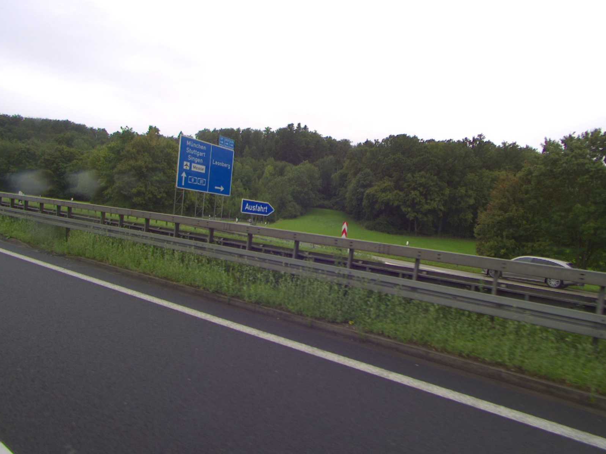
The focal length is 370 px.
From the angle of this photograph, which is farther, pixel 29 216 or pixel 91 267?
pixel 29 216

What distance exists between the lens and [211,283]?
8.20m

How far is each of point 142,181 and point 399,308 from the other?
47.2 meters

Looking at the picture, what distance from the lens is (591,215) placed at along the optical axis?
74.6 ft

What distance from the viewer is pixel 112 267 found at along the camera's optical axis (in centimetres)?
983

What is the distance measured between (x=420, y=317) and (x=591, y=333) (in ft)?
7.41

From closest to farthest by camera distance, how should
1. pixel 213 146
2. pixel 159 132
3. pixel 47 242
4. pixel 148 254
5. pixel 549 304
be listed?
pixel 549 304 → pixel 148 254 → pixel 47 242 → pixel 213 146 → pixel 159 132

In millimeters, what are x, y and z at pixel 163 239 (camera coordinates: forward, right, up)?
(10035, -3734, -333)

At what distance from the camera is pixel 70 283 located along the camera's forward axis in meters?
7.38

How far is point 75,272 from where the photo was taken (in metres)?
8.72

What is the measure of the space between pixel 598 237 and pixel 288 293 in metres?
26.4

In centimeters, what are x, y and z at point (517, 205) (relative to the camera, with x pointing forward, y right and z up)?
(2720, 1566, 150)

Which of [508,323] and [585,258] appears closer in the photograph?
[508,323]

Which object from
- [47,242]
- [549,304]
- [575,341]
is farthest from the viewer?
[47,242]

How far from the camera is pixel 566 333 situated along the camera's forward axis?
5.73 metres

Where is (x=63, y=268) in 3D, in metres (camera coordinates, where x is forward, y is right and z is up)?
(9.09, -5.80, -0.96)

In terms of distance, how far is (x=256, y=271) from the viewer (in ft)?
28.9

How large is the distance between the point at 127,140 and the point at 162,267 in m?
50.7

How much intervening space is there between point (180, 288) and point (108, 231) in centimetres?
429

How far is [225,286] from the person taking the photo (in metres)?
7.85

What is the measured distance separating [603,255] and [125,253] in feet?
86.2

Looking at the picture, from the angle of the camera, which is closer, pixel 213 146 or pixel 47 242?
pixel 47 242

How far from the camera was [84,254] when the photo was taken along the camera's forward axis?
11.1 metres
